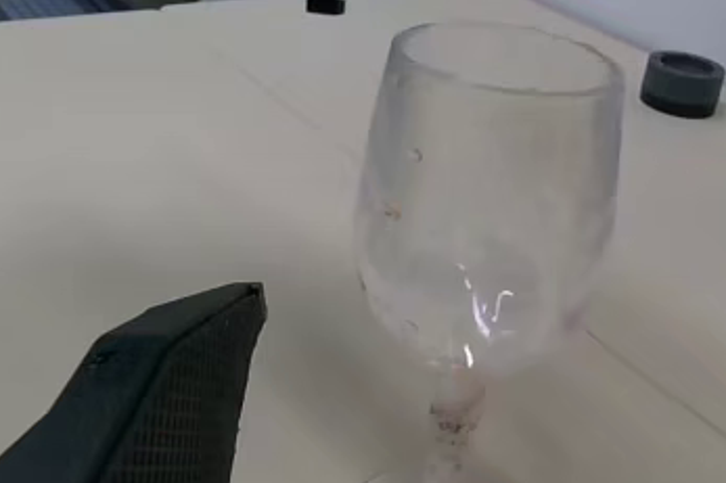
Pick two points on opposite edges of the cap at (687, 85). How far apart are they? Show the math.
True span ~ 6.3 cm
Opposite edges: (644, 76), (720, 93)
Span in the image = sqrt((720 - 644)**2 + (93 - 76)**2) = 78 px
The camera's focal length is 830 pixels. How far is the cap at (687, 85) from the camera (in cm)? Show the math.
Distance from the camera = focal length * true span / span in the image = 830 * 6.3 / 78 = 67.0 cm
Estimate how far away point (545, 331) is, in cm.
22.7
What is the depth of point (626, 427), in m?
0.350
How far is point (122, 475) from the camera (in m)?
0.064
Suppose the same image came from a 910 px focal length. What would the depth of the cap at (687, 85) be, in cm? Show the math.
Distance from the camera = focal length * true span / span in the image = 910 * 6.3 / 78 = 73.5 cm
